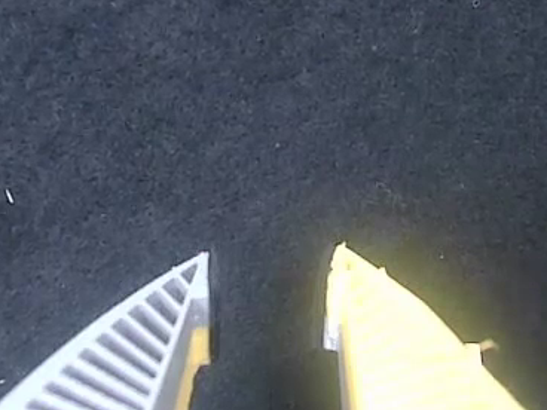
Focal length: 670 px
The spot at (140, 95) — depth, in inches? Approx. 6.8 in
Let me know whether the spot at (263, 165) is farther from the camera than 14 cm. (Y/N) Y
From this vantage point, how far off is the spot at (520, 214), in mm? Approx. 183 mm
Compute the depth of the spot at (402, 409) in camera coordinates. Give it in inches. Approx. 3.7 in
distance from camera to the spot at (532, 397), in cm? Approx. 17.8 cm
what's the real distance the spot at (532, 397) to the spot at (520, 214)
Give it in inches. Approx. 1.9 in
